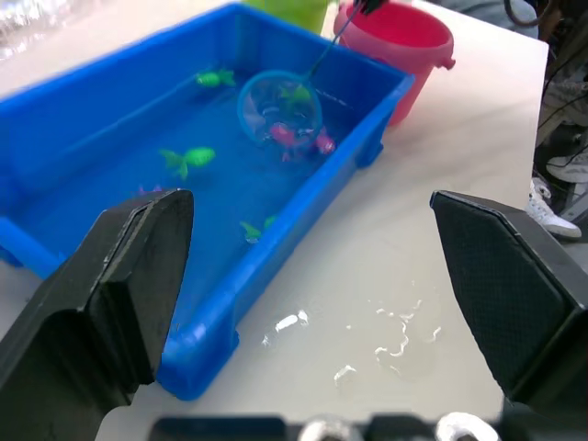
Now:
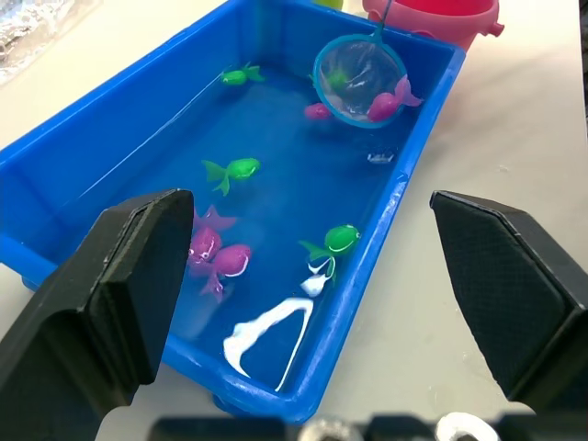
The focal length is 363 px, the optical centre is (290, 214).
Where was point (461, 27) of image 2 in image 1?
[417, 57]
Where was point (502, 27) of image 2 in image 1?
[453, 61]
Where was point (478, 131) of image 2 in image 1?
[429, 153]
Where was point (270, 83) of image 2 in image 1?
[243, 89]
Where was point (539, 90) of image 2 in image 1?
[493, 125]
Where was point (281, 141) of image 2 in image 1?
[242, 140]
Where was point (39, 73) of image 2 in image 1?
[33, 58]
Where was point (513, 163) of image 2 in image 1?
[456, 183]
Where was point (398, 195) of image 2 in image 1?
[324, 186]
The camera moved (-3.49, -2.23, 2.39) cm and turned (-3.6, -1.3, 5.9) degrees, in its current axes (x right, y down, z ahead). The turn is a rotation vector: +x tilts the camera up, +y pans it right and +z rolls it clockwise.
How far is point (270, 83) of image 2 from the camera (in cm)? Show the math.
Same point in image 1: (243, 89)
Lens distortion: small
With the camera's turn undone = (243, 89) rotated by (3.6, 1.3, -5.9) degrees = (236, 69)
Disparity in x = 236 − 270 = -34 px
Pixels from centre = 236 − 290 = -54 px
Depth = (focal length × move right − pixels from centre × move ahead) ÷ disparity = (363 × (-3.49) − (-54) × 2.39) ÷ (-34) = (-1266.87 − (-129.06)) ÷ (-34) = -1137.81 ÷ (-34) = 33.5 cm
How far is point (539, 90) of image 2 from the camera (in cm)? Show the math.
Same point in image 1: (493, 125)
Lens distortion: too large to triangulate
Estimated depth ≈ 38.3 cm
